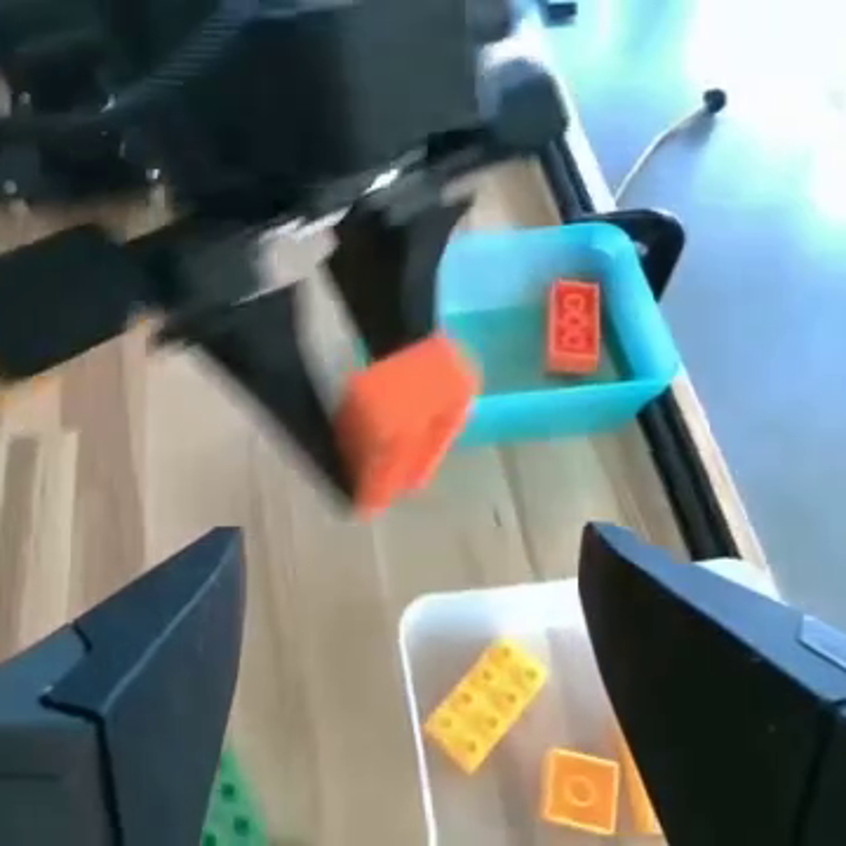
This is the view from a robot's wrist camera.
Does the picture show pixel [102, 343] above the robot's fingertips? yes
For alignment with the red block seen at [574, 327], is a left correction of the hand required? no
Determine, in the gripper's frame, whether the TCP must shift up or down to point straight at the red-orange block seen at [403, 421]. down
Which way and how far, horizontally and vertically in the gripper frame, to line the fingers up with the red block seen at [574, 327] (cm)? 13.8 to the right / 6.2 down
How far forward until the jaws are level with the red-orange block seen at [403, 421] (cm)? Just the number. 11.7
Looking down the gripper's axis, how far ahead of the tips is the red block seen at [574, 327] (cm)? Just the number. 40.2
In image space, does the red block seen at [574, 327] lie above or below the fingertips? above
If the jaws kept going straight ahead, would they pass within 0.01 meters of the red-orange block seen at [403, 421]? no
